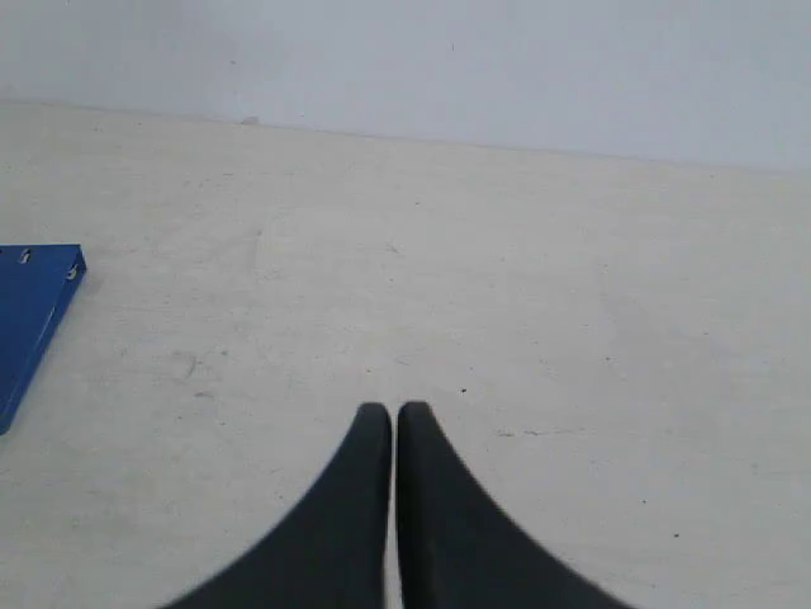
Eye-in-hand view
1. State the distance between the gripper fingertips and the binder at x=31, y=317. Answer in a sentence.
The straight-line distance between the gripper tips and the binder at x=31, y=317 is 0.349 meters.
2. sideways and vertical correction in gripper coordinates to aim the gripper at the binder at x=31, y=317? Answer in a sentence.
The alignment correction needed for the binder at x=31, y=317 in gripper coordinates is 0.224 meters left and 0.085 meters down.
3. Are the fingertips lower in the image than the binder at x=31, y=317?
Yes.
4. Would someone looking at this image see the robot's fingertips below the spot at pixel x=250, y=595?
No.
